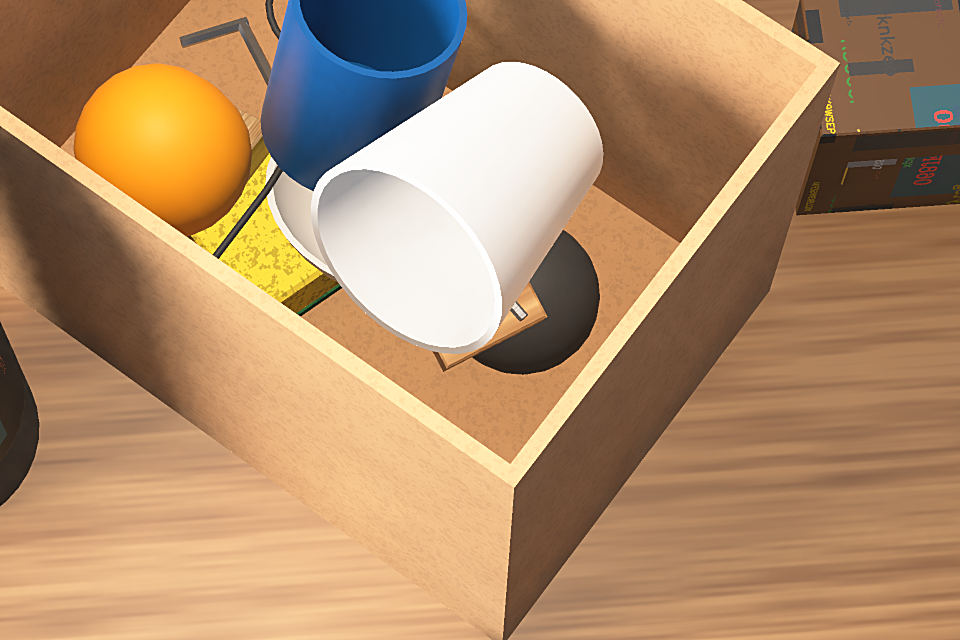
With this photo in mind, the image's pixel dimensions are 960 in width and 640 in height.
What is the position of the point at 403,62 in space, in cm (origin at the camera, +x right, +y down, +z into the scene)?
(-3.1, -10.4, 104.0)

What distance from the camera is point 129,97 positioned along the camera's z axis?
1.026 meters

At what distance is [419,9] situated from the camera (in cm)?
100.9

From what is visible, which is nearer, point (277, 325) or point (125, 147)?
point (277, 325)

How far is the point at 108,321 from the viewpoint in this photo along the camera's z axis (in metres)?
1.052

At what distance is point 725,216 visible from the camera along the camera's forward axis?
2.986 feet

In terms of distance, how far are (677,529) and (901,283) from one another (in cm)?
15.3

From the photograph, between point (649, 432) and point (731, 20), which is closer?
point (731, 20)

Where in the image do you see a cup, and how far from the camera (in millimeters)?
(487, 176), 907 millimeters

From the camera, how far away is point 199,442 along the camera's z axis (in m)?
1.103

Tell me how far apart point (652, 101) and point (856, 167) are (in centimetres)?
11.4

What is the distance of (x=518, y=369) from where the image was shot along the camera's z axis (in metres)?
1.079

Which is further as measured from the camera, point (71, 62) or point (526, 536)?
point (71, 62)

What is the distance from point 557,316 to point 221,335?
16.8 centimetres

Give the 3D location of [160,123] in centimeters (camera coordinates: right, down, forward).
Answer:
(-12.7, -7.8, 102.0)

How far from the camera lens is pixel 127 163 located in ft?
3.348

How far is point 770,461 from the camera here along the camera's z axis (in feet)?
3.618

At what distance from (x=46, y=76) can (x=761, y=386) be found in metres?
0.335
